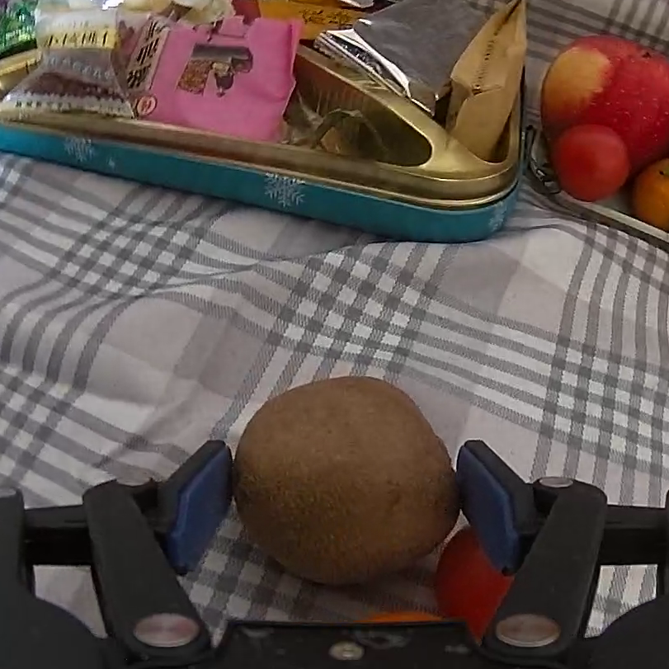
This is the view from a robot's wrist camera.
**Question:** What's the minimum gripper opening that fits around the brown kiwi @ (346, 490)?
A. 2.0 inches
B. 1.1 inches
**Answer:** A. 2.0 inches

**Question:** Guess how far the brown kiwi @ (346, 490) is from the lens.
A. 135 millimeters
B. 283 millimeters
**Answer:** A. 135 millimeters

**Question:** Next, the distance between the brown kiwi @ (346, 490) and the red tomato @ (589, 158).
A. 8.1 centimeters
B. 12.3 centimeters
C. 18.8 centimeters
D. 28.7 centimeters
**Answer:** C. 18.8 centimeters

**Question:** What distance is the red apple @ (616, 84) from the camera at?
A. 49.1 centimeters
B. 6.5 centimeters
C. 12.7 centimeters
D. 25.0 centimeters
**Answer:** D. 25.0 centimeters

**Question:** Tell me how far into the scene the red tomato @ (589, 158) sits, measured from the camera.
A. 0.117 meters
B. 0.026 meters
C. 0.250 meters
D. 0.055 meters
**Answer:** C. 0.250 meters

